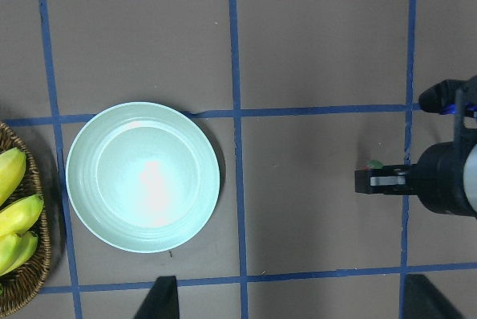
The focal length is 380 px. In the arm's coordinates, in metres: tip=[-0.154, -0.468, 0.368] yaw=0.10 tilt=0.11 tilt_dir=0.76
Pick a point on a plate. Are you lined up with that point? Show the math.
Plate: pixel (143, 168)
Going straight down, the gripper lands at: (254, 182)
Error right in the picture ≈ -0.149 m
Error up in the picture ≈ 0.023 m
Picture right, in the arm's axes = (cos(yaw), sin(yaw)) = (cos(0.10), sin(0.10)) = (0.995, 0.100)
Picture up, in the arm's axes = (-sin(yaw), cos(yaw)) = (-0.100, 0.995)
Move = error right × picture right + error up × picture up = -0.149 × (0.995, 0.100) + 0.023 × (-0.100, 0.995) = (-0.151, 0.008) m
Target = tip + move = (-0.154, -0.468) + (-0.151, 0.008) = (-0.305, -0.460) m
Distance to move = √((-0.151)² + 0.008²) = 0.151 m
Lined up (within 0.02 m)? 0.151 ≥ 0.02, so no
